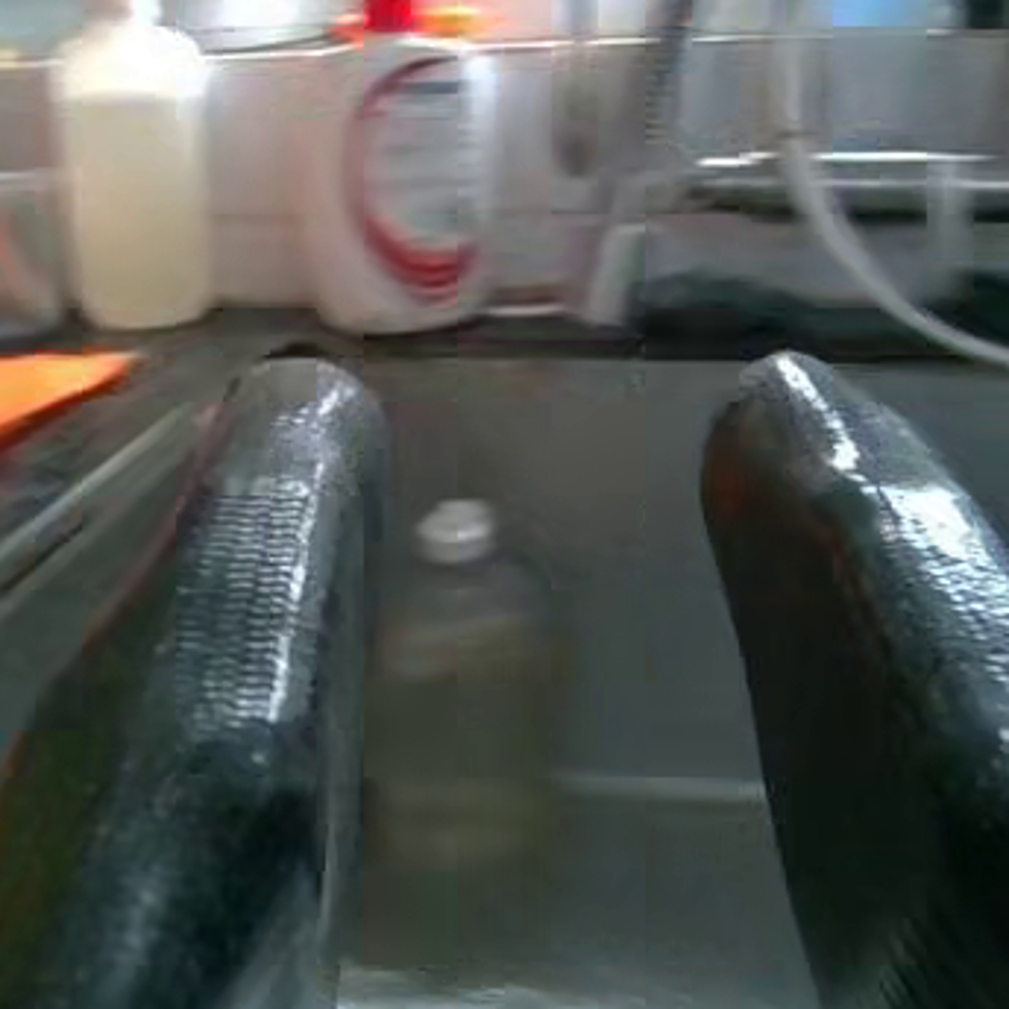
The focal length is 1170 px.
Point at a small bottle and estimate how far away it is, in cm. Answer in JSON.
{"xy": [127, 77], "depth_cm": 54.6}
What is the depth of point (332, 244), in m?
0.53
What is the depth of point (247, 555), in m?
0.07
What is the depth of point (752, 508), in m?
0.09
